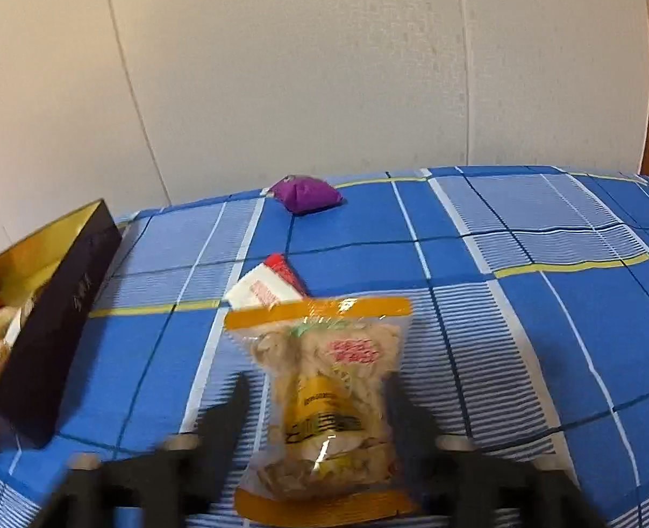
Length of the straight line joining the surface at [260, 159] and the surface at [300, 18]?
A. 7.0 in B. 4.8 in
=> A. 7.0 in
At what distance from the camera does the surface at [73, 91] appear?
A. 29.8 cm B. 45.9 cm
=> A. 29.8 cm
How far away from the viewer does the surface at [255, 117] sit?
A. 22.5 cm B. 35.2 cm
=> B. 35.2 cm
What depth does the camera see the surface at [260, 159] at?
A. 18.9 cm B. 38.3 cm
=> B. 38.3 cm
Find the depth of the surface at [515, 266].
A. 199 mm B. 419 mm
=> A. 199 mm
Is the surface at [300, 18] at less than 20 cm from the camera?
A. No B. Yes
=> A. No
